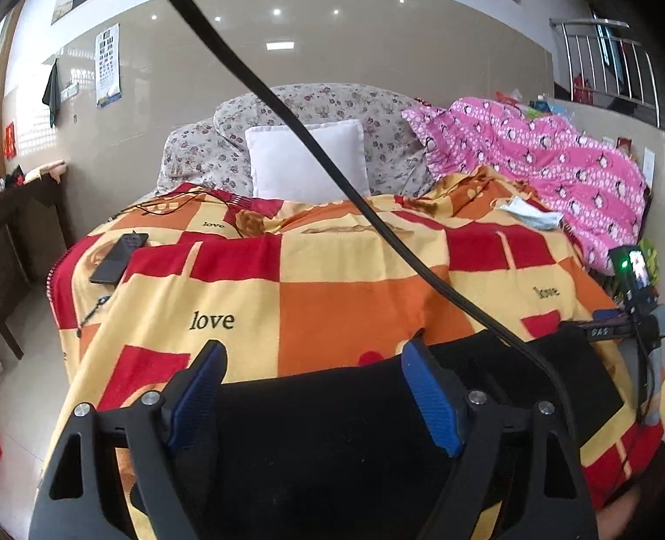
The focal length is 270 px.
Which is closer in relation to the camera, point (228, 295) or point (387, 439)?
point (387, 439)

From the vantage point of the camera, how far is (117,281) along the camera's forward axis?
13.88 inches

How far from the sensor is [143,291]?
0.266 metres

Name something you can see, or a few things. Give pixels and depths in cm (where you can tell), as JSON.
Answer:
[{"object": "grey floral cushion", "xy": [328, 114], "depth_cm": 86.7}, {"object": "pink penguin-print quilt", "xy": [557, 162]}, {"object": "black cable", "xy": [349, 192]}, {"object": "plain white square pillow", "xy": [306, 162], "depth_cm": 77.7}, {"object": "black knitted pants", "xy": [328, 443], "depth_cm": 14.3}, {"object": "crumpled pale blue face mask", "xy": [529, 214], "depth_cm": 49.9}]

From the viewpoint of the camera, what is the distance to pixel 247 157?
2.790ft

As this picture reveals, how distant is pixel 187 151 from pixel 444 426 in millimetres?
1067

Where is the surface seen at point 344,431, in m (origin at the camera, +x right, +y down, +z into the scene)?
(0.009, 0.104, 0.149)

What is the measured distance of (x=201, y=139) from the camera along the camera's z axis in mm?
828

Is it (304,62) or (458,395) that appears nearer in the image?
(458,395)

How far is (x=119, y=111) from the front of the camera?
875 millimetres

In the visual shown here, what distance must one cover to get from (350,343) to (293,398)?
9.8cm

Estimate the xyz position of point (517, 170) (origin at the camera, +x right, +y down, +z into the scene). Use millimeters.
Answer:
(792, -417, 870)

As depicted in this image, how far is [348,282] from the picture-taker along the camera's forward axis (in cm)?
32.0

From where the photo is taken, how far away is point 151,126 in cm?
95.7

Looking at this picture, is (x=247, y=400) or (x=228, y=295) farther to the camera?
(x=228, y=295)

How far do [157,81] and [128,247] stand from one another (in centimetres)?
108.6

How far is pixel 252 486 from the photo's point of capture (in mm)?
115

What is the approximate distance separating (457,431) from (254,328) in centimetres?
23.2
